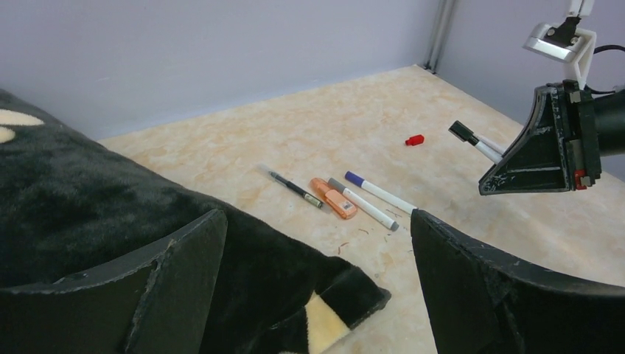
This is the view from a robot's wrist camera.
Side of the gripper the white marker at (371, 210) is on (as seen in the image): right
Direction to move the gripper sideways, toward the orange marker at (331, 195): right.
